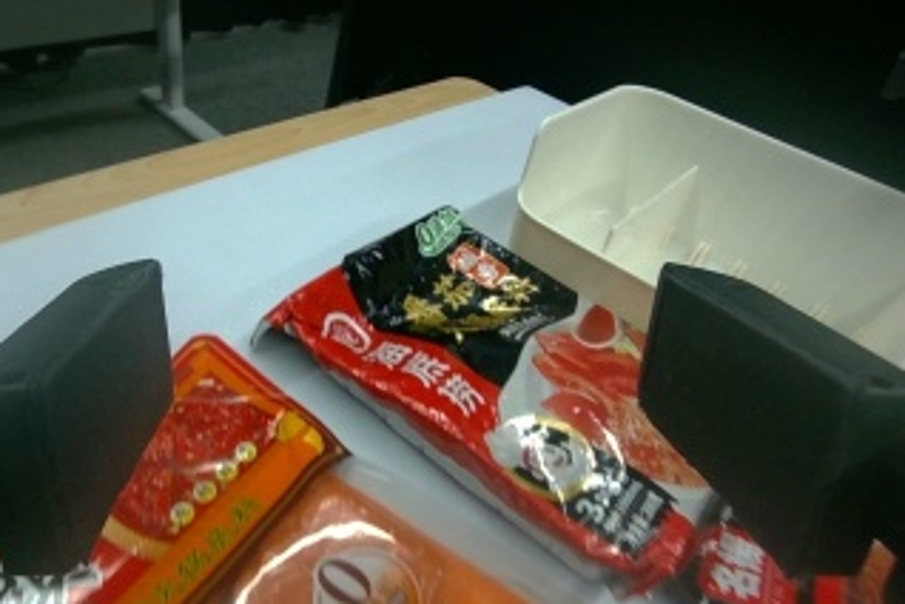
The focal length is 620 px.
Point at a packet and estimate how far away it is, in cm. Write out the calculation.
Position in the image: (490, 363)
Edge pixels: (347, 257), (689, 512)
Size in the image = sqrt((689 - 347)^2 + (512 - 257)^2) = 427 px
Real size: about 18.5 cm
Distance = focal length * real size / size in the image = 620 * 18.5 / 427 = 26.9 cm
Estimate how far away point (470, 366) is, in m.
0.275
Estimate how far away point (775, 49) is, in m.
0.840
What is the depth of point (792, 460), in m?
0.074
